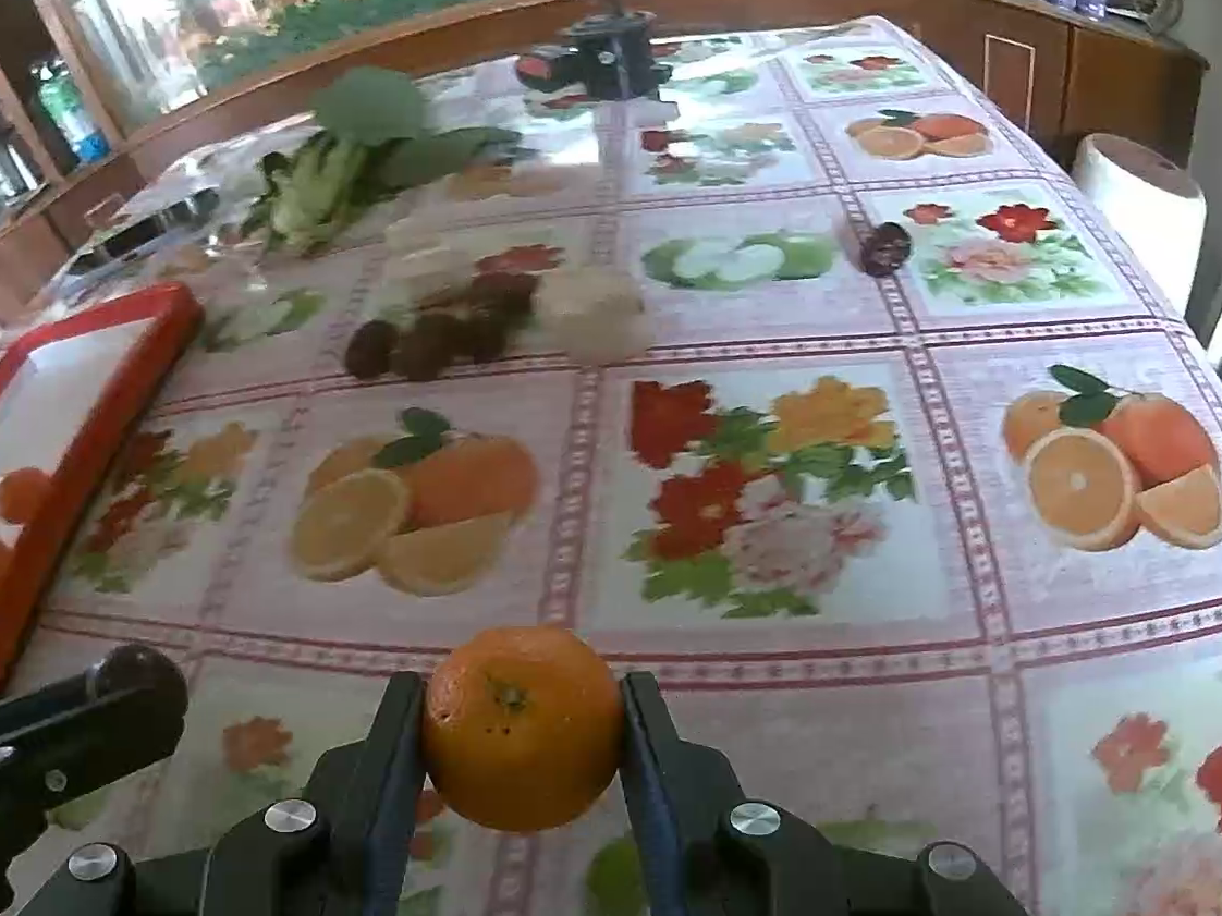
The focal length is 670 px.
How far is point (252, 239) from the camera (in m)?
0.41
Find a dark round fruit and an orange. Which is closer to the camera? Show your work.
Dark round fruit: at (370, 344), depth ≈ 26.6 cm
Orange: at (522, 713), depth ≈ 10.0 cm
Comparison: 10.0 < 26.6
Closer to the camera: orange
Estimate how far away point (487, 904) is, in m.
0.14
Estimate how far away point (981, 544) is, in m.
0.15
